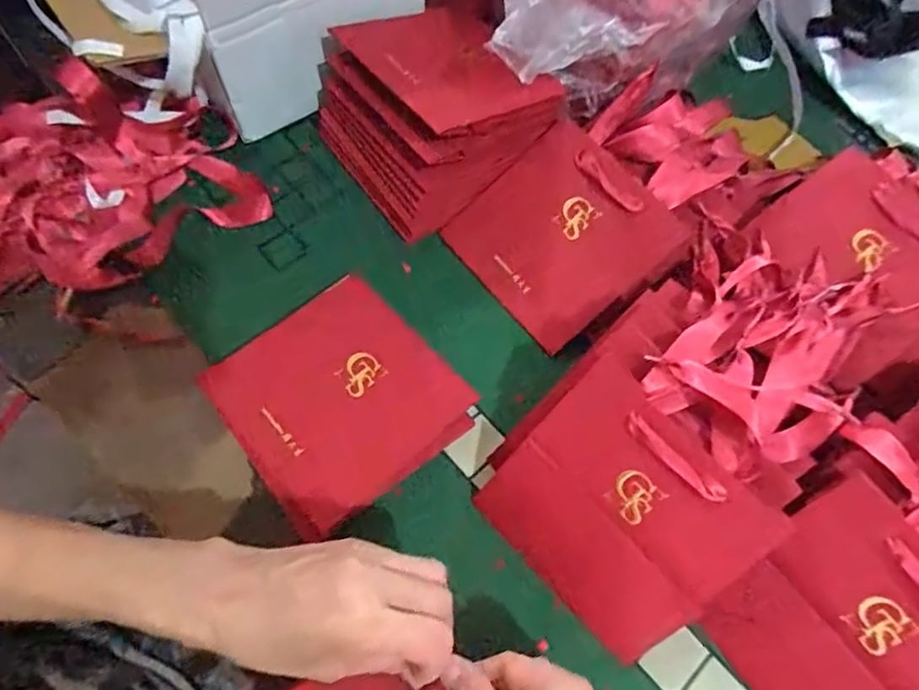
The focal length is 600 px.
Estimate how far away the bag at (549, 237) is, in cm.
46.9
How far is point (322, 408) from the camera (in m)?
0.418
